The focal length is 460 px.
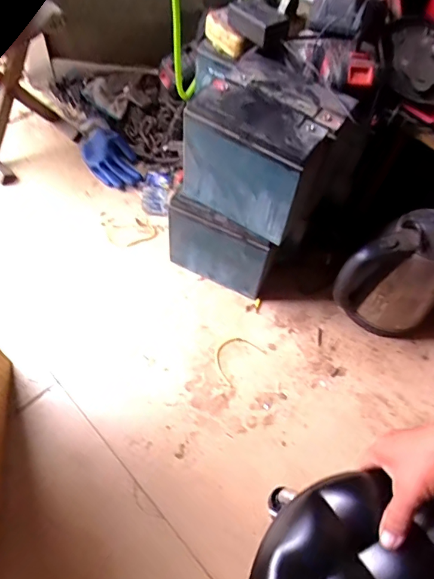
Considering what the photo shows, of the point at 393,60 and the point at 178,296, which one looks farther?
the point at 178,296

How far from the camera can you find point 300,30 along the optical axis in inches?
29.14

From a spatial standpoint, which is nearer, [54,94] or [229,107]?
[229,107]

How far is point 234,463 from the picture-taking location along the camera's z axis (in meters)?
0.698

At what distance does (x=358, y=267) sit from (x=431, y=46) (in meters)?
0.365

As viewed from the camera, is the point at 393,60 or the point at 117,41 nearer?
the point at 393,60

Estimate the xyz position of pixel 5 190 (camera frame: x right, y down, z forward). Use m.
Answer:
(-0.429, -0.200, 0.941)

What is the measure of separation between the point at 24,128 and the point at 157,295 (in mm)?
567

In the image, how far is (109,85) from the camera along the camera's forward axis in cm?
102.4

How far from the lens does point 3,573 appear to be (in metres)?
0.595

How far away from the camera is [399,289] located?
720mm

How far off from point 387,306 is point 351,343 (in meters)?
0.102

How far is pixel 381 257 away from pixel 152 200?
1.569ft

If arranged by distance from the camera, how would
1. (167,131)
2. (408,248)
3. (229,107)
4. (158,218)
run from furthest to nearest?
(167,131)
(158,218)
(408,248)
(229,107)

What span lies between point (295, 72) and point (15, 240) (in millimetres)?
587

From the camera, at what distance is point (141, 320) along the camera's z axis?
0.803m

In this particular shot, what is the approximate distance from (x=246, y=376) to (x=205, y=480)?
6.85 inches

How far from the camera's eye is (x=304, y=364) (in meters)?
0.790

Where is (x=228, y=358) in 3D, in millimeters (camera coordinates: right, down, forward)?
(20, 116, 780)

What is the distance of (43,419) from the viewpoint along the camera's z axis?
2.331 ft

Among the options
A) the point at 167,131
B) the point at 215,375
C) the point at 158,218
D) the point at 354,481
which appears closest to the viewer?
the point at 354,481

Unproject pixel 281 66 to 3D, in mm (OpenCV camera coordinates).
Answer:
(92, -318, 662)

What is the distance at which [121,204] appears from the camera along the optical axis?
0.937m
